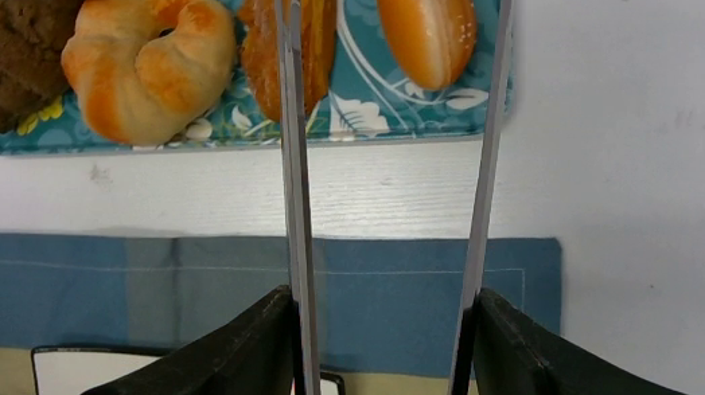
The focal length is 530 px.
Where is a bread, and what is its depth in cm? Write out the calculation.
Pixel: (143, 79)
Opposite edges: (74, 89), (233, 31)
Apparent span = sqrt((233 - 74)**2 + (89 - 31)**2) = 169 px
Real span ~ 10.1 cm
Distance from the camera = focal length * real span / apparent span = 530 * 10.1 / 169 = 31.7 cm
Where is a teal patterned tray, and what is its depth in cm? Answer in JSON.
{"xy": [374, 102], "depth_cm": 32.2}
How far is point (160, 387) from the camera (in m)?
0.077
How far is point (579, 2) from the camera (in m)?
0.302
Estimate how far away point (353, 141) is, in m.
0.327
